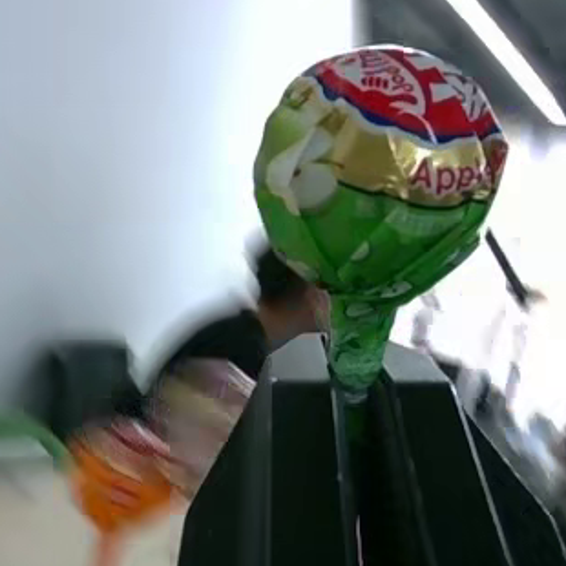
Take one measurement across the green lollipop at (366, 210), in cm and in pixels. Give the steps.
True size ≈ 2.6 cm
Edge pixels: (263, 134), (449, 272)
Size in pixels = √((449 - 263)² + (272 - 134)²) = 232 px
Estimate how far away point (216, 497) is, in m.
0.065
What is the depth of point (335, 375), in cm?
8.0
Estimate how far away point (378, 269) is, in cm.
7.3
